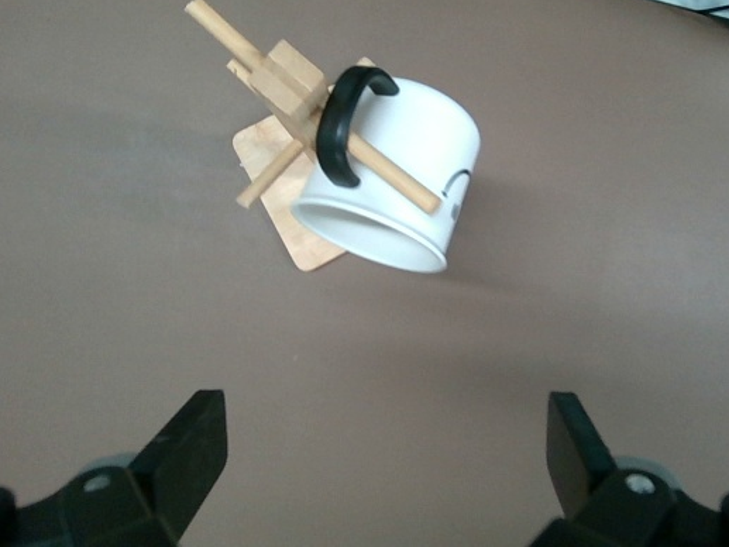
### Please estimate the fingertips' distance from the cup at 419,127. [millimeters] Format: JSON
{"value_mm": 165}

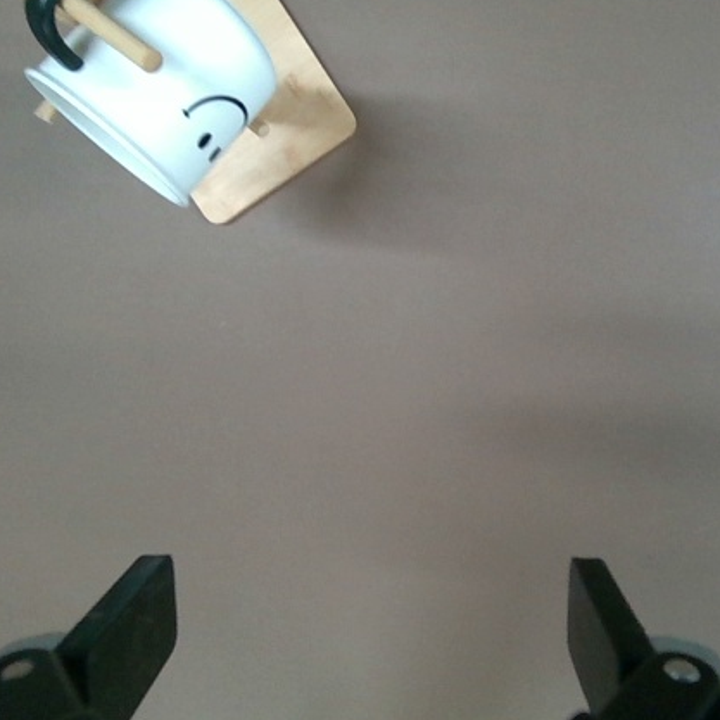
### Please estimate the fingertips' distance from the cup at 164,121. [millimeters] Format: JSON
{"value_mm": 241}

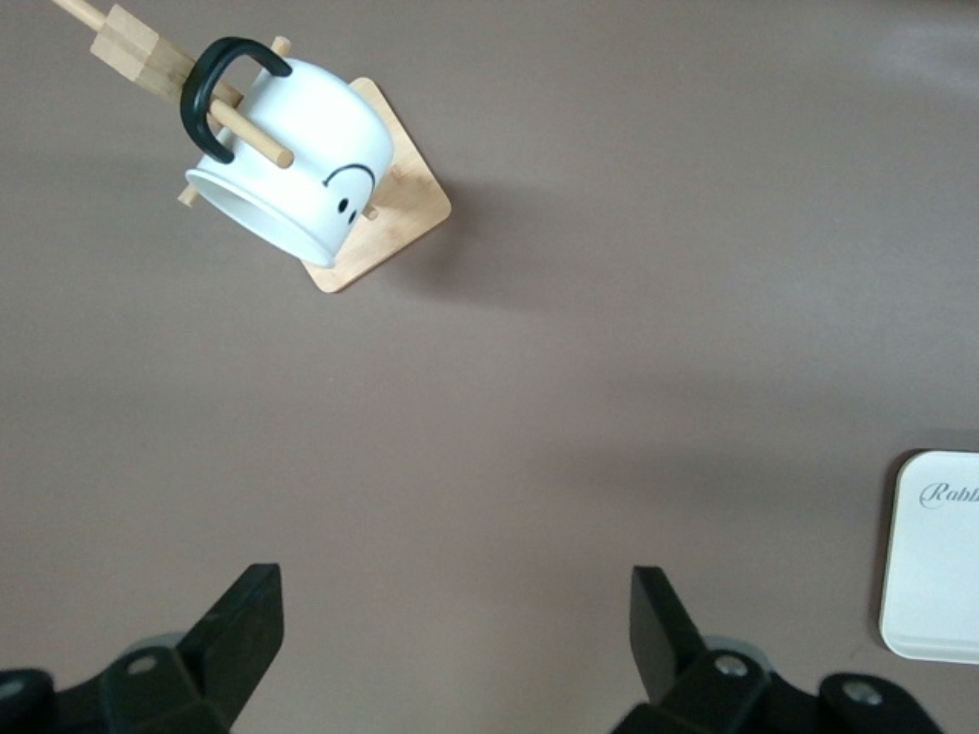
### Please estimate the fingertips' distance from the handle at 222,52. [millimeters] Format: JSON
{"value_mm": 280}

